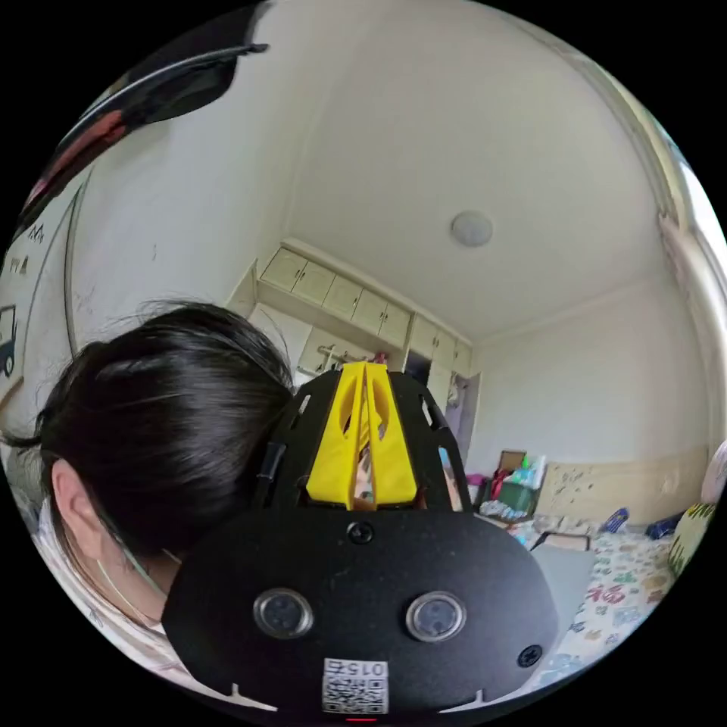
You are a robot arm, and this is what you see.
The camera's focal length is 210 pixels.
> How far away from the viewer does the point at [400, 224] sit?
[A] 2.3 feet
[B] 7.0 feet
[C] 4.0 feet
[B] 7.0 feet
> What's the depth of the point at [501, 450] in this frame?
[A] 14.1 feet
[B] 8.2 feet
[B] 8.2 feet
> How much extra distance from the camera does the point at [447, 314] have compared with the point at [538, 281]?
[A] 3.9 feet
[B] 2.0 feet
[A] 3.9 feet
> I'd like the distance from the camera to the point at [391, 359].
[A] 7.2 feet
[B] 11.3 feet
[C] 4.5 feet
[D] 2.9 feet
[B] 11.3 feet
